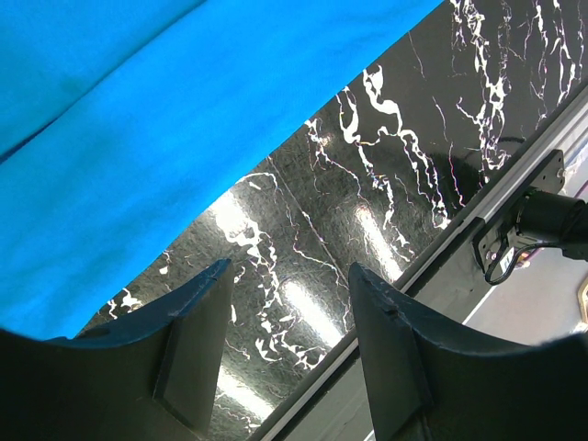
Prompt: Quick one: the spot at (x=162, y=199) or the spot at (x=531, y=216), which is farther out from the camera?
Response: the spot at (x=531, y=216)

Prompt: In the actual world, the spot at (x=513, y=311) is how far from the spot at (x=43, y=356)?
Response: 26.4 inches

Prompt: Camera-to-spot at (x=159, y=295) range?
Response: 10.2 inches

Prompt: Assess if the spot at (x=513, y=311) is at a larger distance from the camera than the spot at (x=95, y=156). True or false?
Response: true

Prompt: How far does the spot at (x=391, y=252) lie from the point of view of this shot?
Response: 15.0 inches

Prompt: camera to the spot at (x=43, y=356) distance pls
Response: 1.7 inches

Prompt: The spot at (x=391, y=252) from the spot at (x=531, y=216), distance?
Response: 8.6 inches

